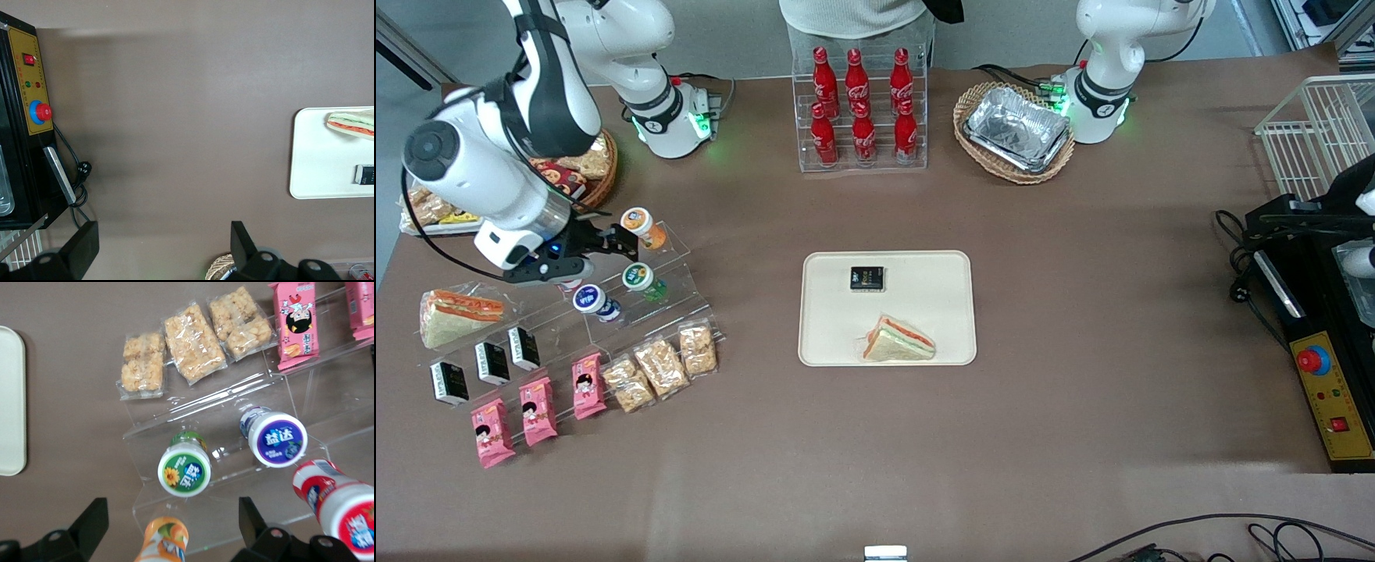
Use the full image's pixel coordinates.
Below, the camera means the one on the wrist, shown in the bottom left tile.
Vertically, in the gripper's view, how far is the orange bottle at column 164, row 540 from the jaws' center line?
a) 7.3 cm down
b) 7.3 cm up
a
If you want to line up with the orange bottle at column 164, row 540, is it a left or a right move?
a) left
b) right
a
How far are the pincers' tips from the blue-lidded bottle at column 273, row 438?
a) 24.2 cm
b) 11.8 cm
b
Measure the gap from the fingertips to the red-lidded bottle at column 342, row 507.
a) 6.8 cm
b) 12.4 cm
b
